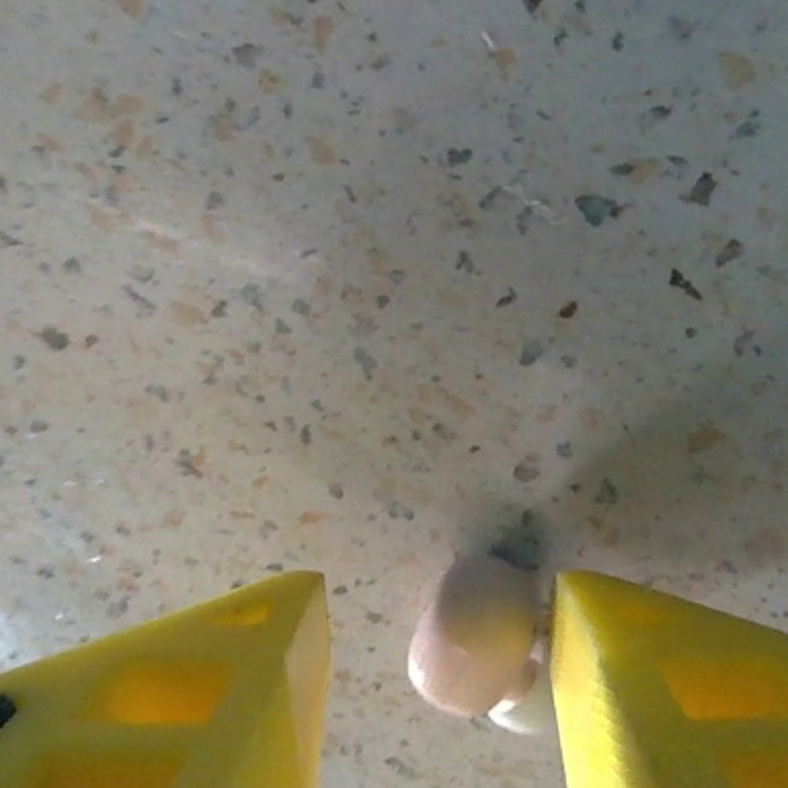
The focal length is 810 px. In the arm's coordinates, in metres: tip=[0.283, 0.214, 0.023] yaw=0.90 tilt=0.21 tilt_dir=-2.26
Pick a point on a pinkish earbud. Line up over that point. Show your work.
Pinkish earbud: pixel (475, 637)
Spot straight below the gripper: (451, 561)
Error right in the image ≈ 0.004 m
Error up in the image ≈ -0.006 m
Image right, in the arm's axes = (cos(yaw), sin(yaw)) = (cos(0.90), sin(0.90)) = (0.622, 0.783)
Image up, in the arm's axes = (-sin(yaw), cos(yaw)) = (-0.783, 0.622)
Move = error right · image right + error up · image up = 0.004 · (0.622, 0.783) + (-0.006) · (-0.783, 0.622) = (0.007, -0.001) m
Target = tip + move = (0.283, 0.214) + (0.007, -0.001) = (0.290, 0.213) m
Distance to move = √(0.007² + (-0.001)²) = 0.007 m
Lined up before moving (within 0.02 m)? 0.007 < 0.02, so yes
